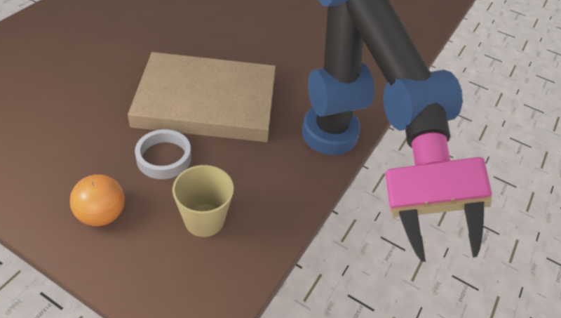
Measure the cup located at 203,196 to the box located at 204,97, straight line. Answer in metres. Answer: Looks like 0.221 m.
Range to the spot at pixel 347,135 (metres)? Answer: It's roughly 0.892 m from the lens.
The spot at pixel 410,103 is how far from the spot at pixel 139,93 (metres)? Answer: It comes to 0.491 m.
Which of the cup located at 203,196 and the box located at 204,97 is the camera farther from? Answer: The box.
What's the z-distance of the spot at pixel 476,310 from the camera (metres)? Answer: 1.724 m or so.
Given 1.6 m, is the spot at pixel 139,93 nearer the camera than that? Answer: yep
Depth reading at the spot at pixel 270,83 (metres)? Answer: 0.969 m from the camera.
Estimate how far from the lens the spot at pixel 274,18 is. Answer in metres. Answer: I'd estimate 1.175 m.
